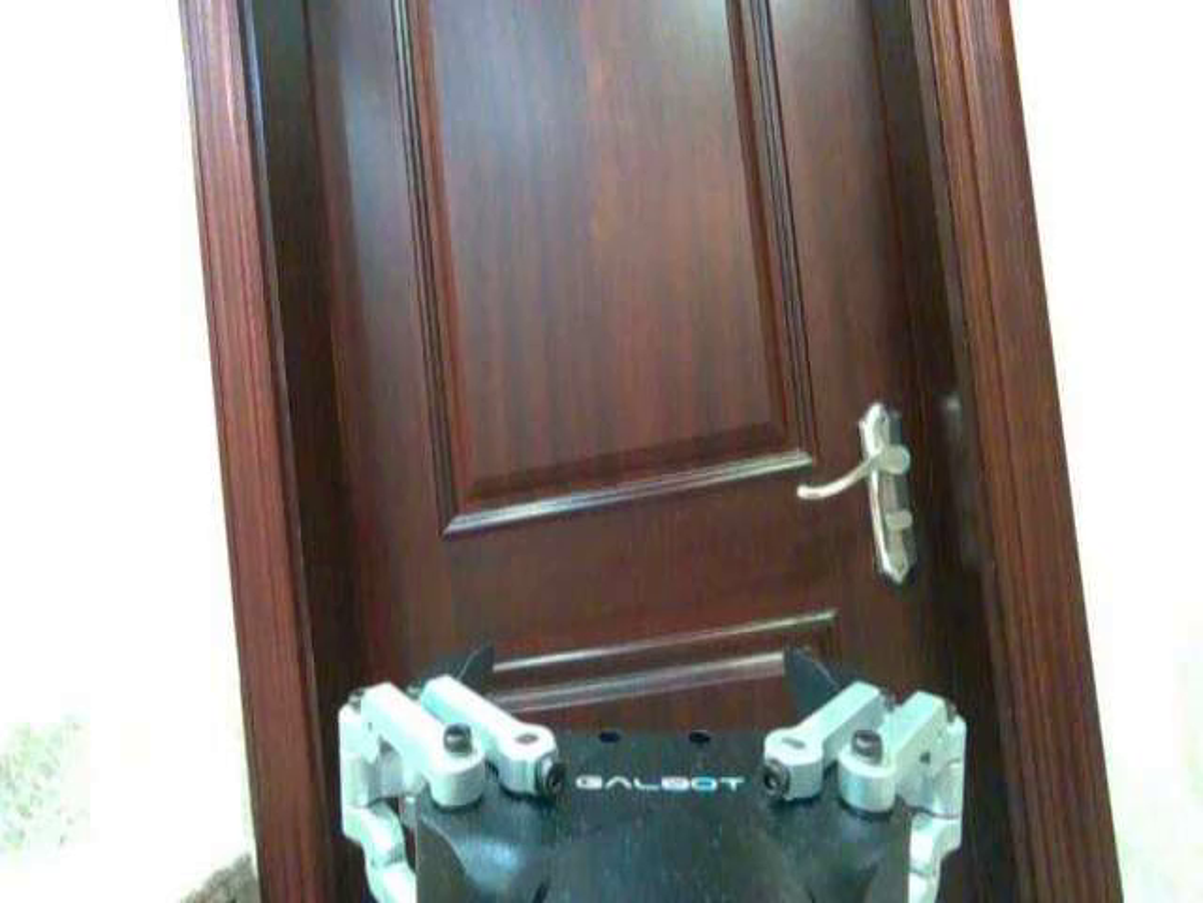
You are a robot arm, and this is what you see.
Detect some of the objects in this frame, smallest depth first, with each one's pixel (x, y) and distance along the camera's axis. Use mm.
1. silver door handle: [886, 463]; 647 mm
2. brown wooden door: [617, 279]; 729 mm

